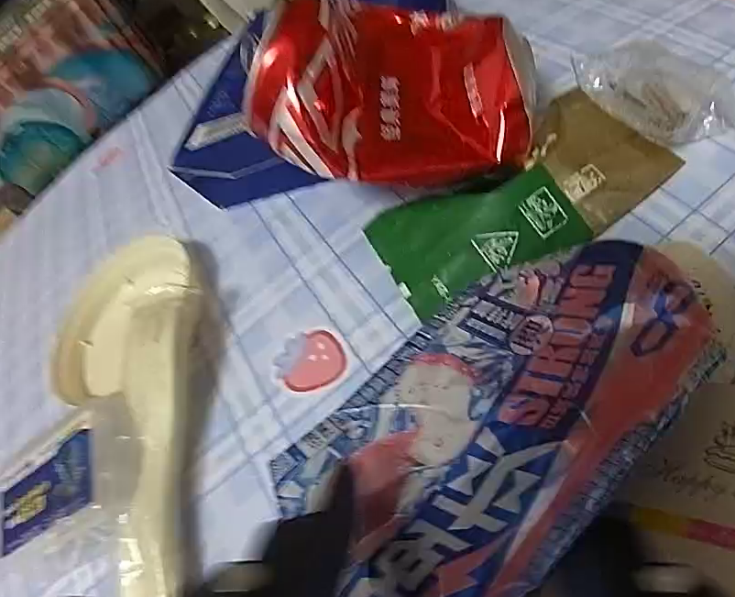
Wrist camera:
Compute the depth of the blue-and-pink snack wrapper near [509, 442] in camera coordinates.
About 11.7 cm.

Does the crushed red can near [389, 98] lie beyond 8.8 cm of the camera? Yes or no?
Yes.

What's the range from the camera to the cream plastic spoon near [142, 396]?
About 19.6 cm.

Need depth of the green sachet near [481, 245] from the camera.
About 17.5 cm.

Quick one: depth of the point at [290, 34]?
About 16.8 cm.

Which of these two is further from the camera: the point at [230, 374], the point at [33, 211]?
The point at [33, 211].

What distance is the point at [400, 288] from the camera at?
About 18.9 cm.

